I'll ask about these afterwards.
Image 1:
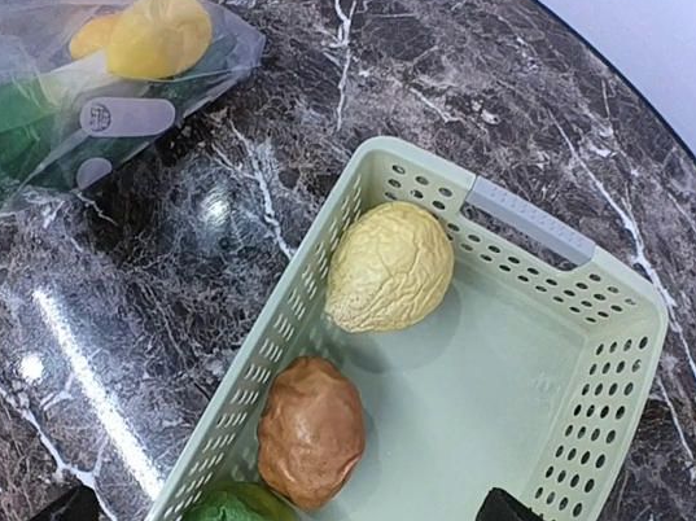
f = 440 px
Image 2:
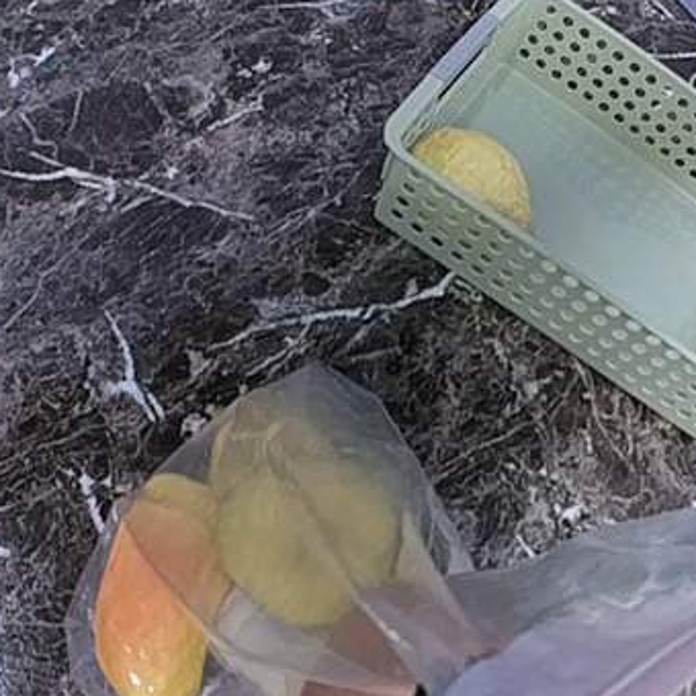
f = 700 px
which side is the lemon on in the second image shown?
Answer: right
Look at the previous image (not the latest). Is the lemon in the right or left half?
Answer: left
